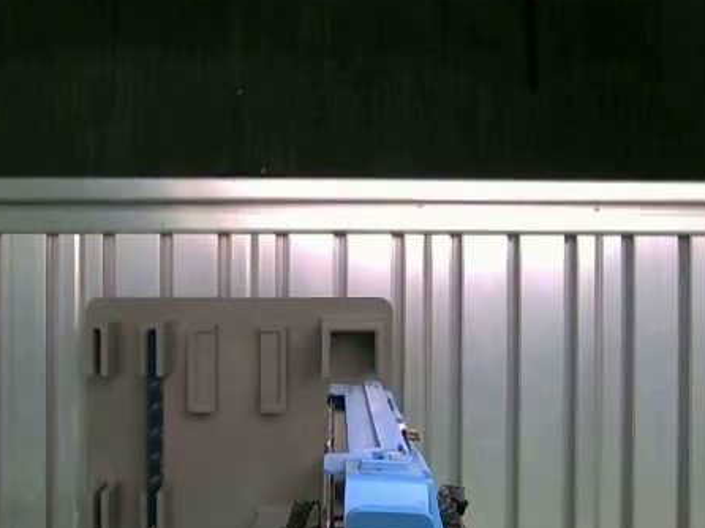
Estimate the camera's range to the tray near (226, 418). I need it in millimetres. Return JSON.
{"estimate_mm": 415}
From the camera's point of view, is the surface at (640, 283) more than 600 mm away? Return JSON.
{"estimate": false}
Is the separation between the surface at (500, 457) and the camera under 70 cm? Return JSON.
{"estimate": true}
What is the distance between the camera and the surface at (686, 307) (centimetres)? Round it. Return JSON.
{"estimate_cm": 44}
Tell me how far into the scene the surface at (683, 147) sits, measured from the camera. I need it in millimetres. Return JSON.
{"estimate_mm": 1254}
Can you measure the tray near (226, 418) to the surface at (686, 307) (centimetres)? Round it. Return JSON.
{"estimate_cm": 32}
